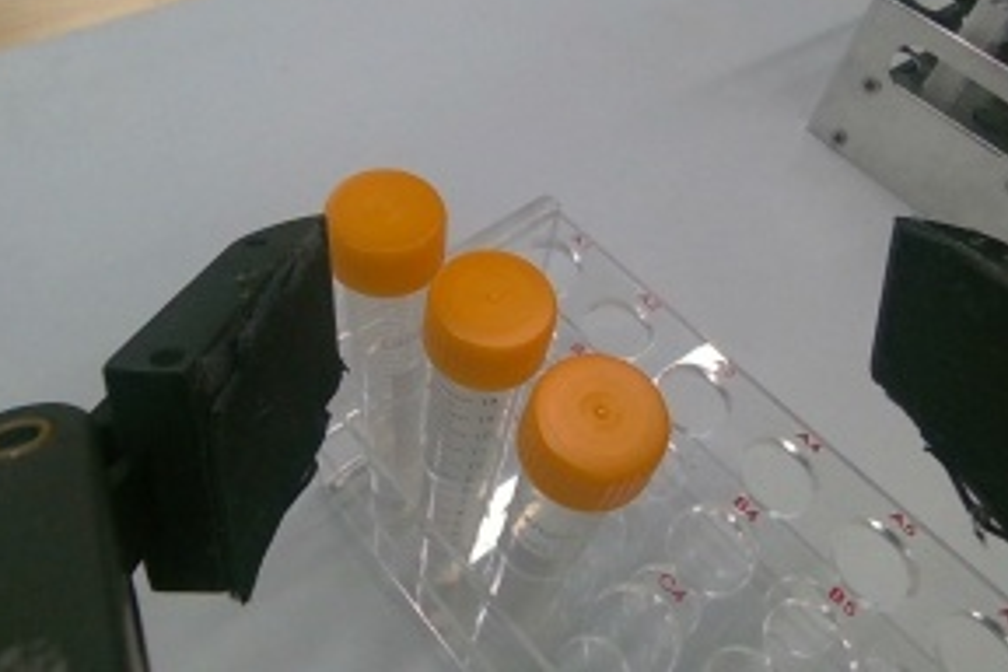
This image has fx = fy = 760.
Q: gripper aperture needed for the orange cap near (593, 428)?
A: about 2.0cm
